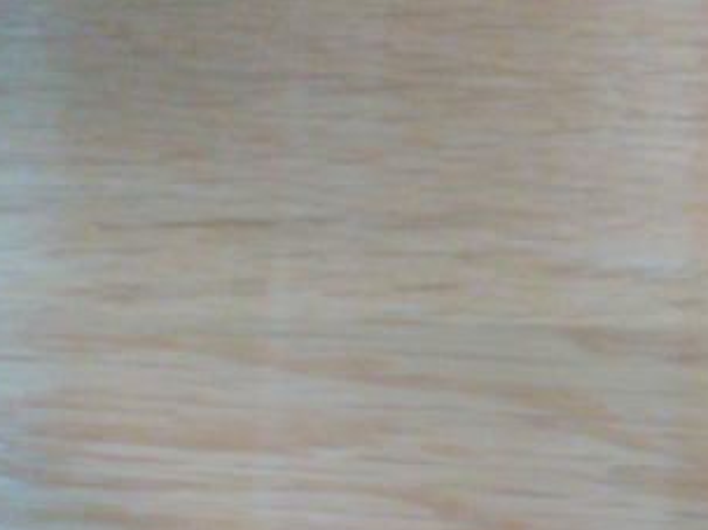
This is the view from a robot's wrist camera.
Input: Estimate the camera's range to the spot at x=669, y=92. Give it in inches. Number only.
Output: 9.5
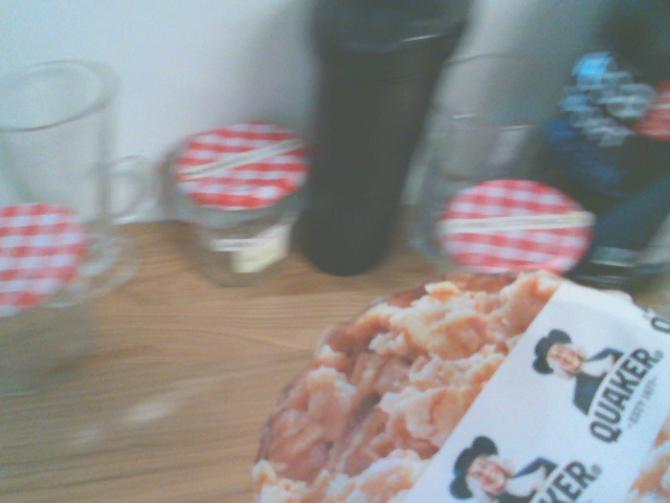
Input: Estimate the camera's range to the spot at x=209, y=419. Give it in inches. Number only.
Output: 16.1
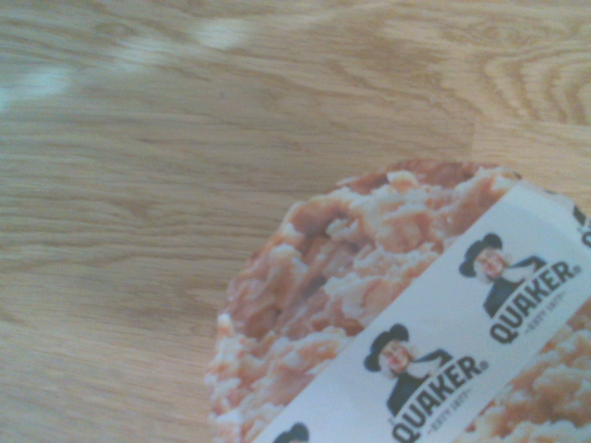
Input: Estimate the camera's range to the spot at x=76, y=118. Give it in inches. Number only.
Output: 10.0
